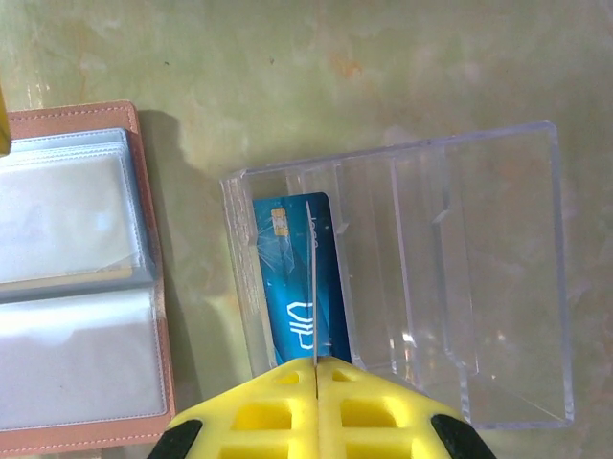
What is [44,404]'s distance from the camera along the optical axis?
0.176 metres

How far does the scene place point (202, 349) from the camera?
18.6cm

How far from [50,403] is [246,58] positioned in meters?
0.187

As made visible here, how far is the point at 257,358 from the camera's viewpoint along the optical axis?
186 mm

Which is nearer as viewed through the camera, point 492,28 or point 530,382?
point 492,28

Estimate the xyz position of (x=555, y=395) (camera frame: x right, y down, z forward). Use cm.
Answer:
(12.9, 8.7, 19.3)

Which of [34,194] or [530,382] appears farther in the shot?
[530,382]

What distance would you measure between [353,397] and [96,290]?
0.479ft

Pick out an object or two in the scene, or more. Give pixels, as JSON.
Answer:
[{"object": "clear tray", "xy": [479, 288]}]

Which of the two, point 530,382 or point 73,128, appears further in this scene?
point 530,382

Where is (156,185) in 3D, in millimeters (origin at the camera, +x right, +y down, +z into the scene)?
(-72, -21, 175)

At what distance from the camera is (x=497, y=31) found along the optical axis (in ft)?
0.557

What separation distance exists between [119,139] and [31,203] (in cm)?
4.8

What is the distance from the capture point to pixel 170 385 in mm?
179

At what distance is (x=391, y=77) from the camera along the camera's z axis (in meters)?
0.172

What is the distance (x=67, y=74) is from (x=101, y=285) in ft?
0.321

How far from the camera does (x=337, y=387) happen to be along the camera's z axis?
7.3cm

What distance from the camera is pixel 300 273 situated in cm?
14.0
